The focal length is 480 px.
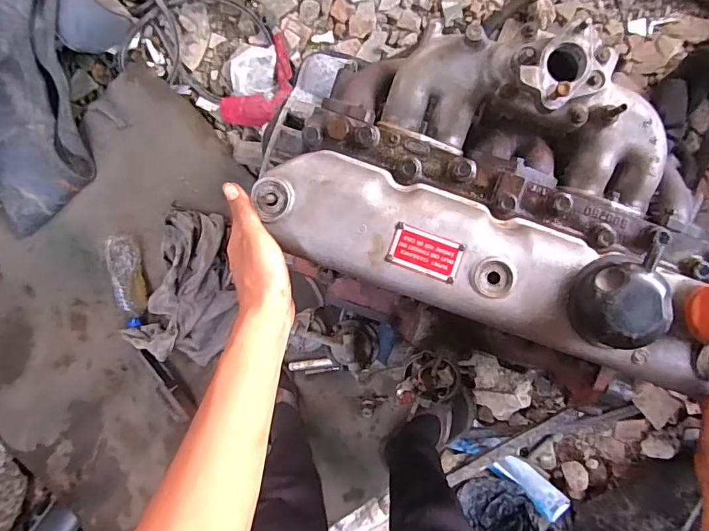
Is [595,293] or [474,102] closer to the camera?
[595,293]

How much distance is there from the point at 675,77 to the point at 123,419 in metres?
1.502

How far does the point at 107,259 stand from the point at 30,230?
0.778 feet

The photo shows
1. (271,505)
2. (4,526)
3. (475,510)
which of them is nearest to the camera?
(271,505)

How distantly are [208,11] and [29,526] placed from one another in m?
1.397

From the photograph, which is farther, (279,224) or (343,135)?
(343,135)

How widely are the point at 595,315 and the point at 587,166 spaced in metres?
0.203

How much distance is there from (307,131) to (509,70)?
8.73 inches

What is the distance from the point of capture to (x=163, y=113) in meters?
1.162

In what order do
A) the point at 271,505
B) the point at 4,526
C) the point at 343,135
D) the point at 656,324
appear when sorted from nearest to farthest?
the point at 656,324
the point at 343,135
the point at 271,505
the point at 4,526

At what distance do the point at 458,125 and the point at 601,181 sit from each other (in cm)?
17.2

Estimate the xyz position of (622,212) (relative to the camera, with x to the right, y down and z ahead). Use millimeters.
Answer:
(293, -58, 504)

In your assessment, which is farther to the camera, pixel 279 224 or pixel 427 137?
pixel 427 137

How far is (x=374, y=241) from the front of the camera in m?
0.442

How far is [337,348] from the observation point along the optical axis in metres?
0.685

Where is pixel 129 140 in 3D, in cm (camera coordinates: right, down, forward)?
(-53.1, -29.9, 118.8)

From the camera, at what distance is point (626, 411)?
103.4 centimetres

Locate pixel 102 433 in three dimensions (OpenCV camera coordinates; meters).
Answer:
(-0.644, 0.432, 1.290)

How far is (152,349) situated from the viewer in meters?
1.186

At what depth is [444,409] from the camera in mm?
1053

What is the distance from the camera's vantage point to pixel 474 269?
438mm

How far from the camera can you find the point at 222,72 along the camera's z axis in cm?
117.5

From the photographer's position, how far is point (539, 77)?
452 millimetres
